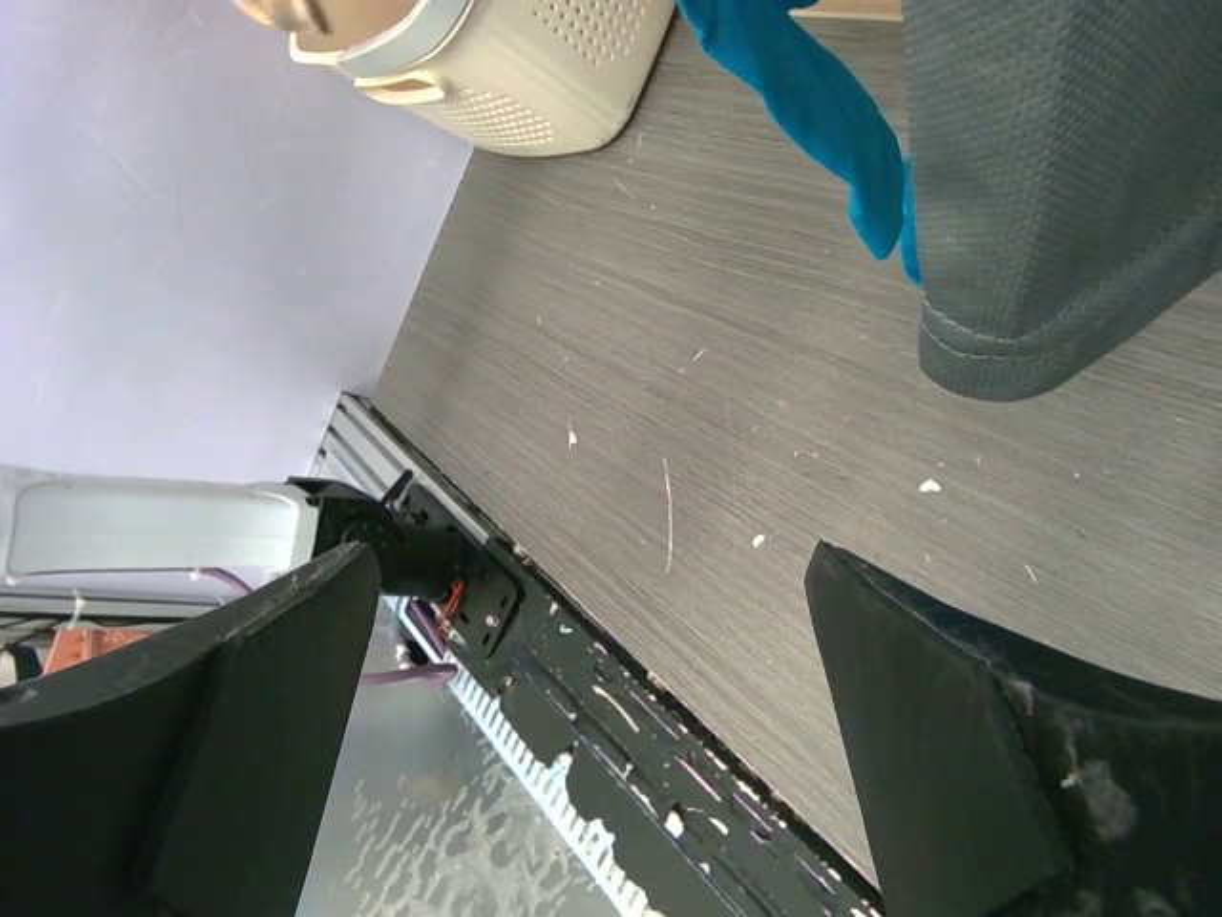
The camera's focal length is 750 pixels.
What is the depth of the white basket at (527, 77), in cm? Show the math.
True size ~ 22.6 cm
Edge pixels: (354, 78), (646, 78)
Size in the image = 646 - 354 = 292 px
Distance = focal length * true size / size in the image = 750 * 22.6 / 292 = 58.0 cm
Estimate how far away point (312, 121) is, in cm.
73.0
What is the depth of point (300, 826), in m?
0.112
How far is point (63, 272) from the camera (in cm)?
66.3
